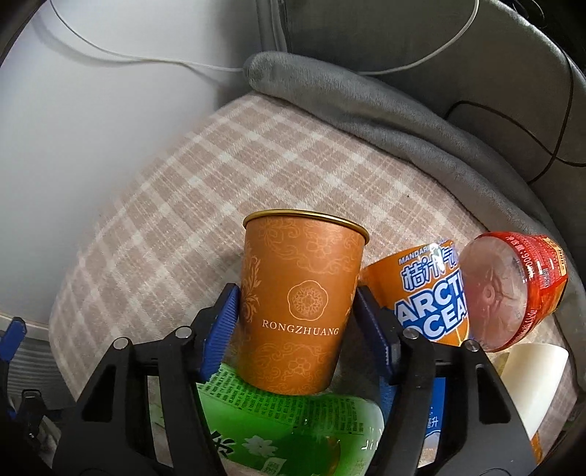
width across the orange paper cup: 0.05 metres
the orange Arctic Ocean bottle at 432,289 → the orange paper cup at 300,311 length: 0.06 metres
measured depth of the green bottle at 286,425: 0.08 metres
